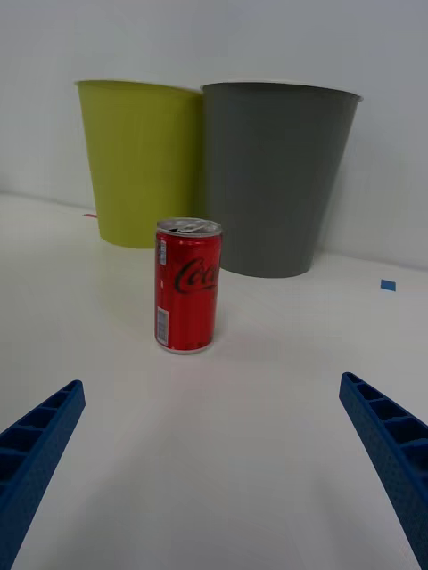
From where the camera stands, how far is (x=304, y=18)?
1.614 feet

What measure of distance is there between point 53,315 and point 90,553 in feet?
0.750

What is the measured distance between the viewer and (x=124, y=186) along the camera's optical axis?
0.506 meters

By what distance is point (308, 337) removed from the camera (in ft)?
1.104

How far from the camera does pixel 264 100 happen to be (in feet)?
1.208

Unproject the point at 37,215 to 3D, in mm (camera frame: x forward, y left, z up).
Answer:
(696, 347, 143)

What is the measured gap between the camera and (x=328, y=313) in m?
0.385

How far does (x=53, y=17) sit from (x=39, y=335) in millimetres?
636

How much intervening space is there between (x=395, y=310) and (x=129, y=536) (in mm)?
365

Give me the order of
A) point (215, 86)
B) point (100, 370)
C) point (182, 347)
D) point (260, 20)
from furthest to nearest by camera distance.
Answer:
point (260, 20) > point (215, 86) > point (182, 347) > point (100, 370)

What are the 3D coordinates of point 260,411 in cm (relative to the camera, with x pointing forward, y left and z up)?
(23.9, -3.4, -8.4)

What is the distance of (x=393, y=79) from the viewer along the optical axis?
481mm

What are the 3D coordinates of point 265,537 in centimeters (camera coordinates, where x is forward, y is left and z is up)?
(16.2, -2.6, -11.7)

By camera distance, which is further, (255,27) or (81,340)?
(255,27)

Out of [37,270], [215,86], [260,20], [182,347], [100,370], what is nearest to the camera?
[100,370]

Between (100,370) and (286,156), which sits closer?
(100,370)

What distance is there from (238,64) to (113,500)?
0.598 meters

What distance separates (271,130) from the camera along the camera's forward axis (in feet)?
1.258

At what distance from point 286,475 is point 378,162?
0.491m

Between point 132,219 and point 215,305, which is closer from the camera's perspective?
point 215,305

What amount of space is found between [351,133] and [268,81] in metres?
0.151

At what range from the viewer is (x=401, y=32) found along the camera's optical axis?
0.459 m

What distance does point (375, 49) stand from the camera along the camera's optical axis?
1.560ft
